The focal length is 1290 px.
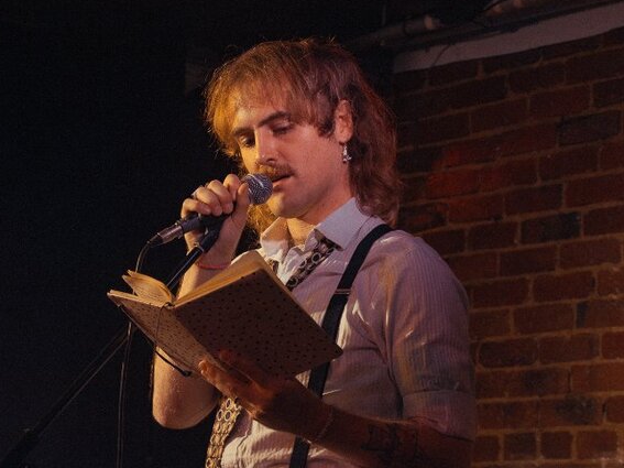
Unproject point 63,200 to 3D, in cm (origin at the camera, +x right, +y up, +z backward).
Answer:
(-86, 11, -448)

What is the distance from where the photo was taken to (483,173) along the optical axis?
14.0ft

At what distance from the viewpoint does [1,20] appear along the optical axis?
14.3ft

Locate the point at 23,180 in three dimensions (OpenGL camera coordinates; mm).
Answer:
(-988, 185, -4437)

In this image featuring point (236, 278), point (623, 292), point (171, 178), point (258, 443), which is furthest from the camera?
point (171, 178)

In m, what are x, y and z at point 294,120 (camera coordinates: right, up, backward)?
(-0.03, 0.21, -2.37)

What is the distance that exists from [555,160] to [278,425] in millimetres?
2387

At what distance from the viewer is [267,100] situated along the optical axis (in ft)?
7.83

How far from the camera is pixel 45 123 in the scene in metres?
4.50

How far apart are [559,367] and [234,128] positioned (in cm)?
189

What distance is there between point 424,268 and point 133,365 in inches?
99.5

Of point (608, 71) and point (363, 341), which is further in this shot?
point (608, 71)

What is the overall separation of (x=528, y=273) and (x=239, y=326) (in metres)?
2.38

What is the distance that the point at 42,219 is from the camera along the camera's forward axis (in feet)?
14.6

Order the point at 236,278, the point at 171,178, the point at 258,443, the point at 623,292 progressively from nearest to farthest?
the point at 236,278
the point at 258,443
the point at 623,292
the point at 171,178

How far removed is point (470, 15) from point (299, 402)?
99.8 inches

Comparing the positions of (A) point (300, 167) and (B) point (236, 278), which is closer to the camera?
(B) point (236, 278)

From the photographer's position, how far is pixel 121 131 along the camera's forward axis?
4.59 m

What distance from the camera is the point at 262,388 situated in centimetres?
188

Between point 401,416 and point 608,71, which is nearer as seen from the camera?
point 401,416

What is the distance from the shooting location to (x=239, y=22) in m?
4.36

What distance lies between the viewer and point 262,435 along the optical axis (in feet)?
6.95

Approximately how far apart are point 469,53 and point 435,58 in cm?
15
